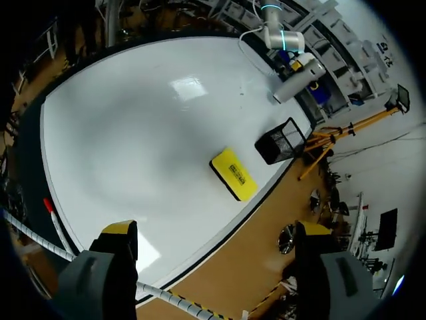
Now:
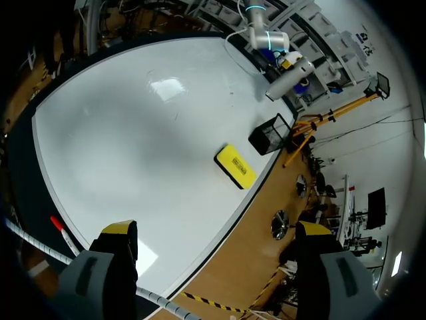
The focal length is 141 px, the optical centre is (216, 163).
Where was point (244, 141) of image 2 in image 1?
[250, 146]
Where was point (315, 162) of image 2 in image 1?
[331, 177]
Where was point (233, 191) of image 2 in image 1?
[229, 201]
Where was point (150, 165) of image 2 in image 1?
[140, 162]
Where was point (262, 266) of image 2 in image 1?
[262, 279]
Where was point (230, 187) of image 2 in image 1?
[226, 197]
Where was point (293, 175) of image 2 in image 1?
[308, 188]
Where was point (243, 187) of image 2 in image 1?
[240, 199]
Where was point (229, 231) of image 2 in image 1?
[219, 244]
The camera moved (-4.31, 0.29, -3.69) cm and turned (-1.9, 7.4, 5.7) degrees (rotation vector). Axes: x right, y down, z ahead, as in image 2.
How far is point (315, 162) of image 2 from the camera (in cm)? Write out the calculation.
Same point in image 1: (331, 177)
Lens distortion: too large to triangulate
Depth ≈ 225.3 cm
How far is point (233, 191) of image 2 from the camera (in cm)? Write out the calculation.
Same point in image 1: (229, 201)
Lens distortion: small
Without the rotation = (229, 201) rotated by (1.9, -7.4, -5.7) degrees = (214, 195)
Disparity in x = 214 - 233 = -19 px
Pixels from centre = 214 - 216 = -2 px
Depth = (focal length * move right - pixels from centre * move ahead) / disparity = (141 * (-4.31) - (-2) * (-3.69)) / (-19) = (-607.71 - 7.38) / (-19) = -615.09 / (-19) = 32.4 cm
